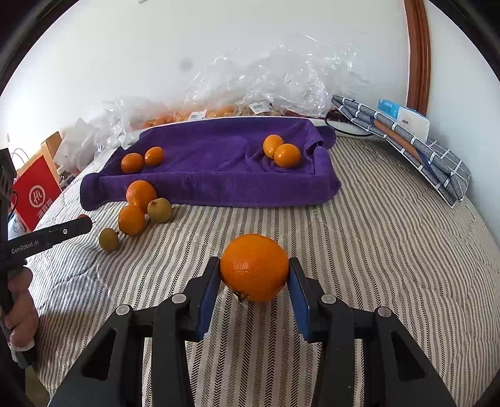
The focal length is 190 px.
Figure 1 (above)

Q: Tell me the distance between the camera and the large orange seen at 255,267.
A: ~10.0 cm
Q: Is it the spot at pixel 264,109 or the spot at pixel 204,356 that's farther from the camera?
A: The spot at pixel 264,109
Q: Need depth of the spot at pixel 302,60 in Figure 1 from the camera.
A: ~30.7 cm
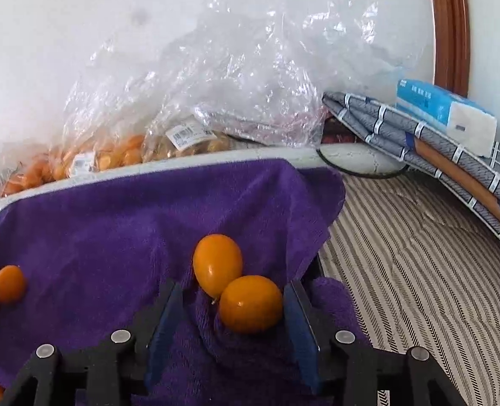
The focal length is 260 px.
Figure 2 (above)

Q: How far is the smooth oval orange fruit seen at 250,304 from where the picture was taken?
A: ~12.5 cm
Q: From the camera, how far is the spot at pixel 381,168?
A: ~24.8 cm
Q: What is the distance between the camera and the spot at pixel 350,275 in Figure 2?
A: ~17.0 cm
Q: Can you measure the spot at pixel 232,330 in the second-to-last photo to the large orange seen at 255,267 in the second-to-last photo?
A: ~5.3 cm
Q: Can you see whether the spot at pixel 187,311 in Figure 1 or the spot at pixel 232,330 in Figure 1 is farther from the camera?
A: The spot at pixel 232,330 in Figure 1
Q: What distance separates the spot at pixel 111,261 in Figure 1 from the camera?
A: ~15.5 cm
